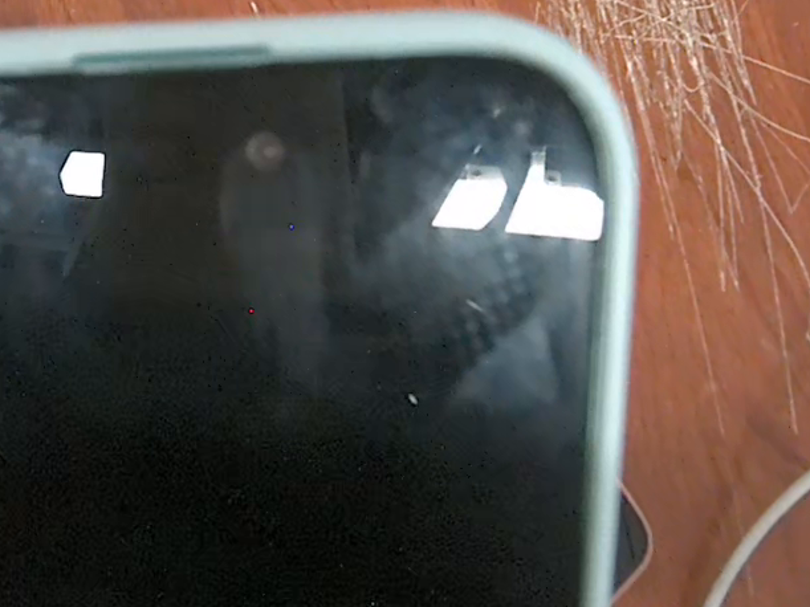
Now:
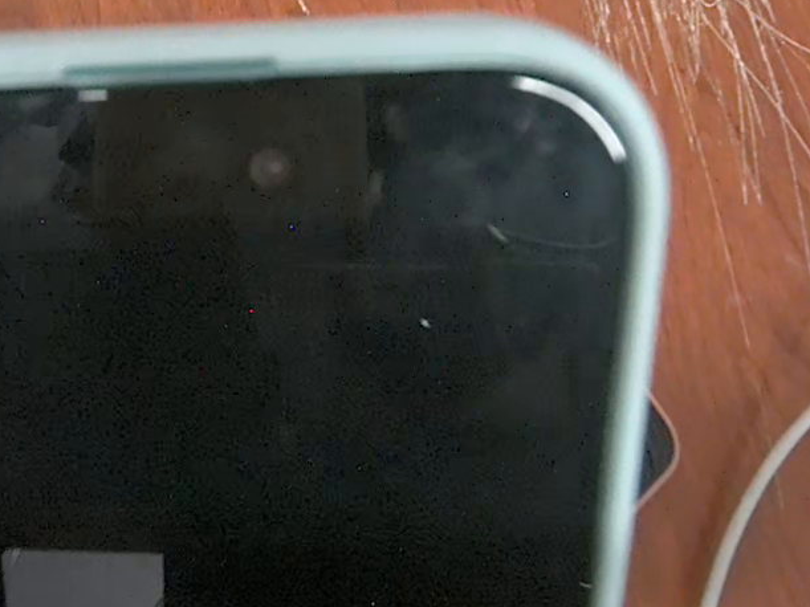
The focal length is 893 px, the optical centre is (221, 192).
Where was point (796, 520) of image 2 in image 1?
[764, 604]
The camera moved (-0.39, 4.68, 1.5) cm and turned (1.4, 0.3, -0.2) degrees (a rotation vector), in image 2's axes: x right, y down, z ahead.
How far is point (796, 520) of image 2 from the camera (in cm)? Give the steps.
In image 1: (764, 604)
Lens distortion: small, but non-square pixels can throw off triangulation
Depth ≈ 33.9 cm
